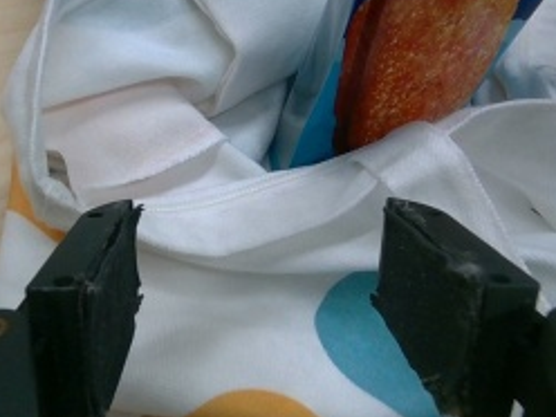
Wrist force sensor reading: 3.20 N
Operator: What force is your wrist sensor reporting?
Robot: The wrist sensor is reporting a force of 3.20 N.
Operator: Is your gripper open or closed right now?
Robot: It is open.
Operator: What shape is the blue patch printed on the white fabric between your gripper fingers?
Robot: The blue patch is rounded, like a dot or an oval.
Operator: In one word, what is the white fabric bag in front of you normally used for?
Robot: Carrying
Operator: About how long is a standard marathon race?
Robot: About 42 kilometres
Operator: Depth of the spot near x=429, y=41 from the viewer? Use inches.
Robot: 6.4 inches
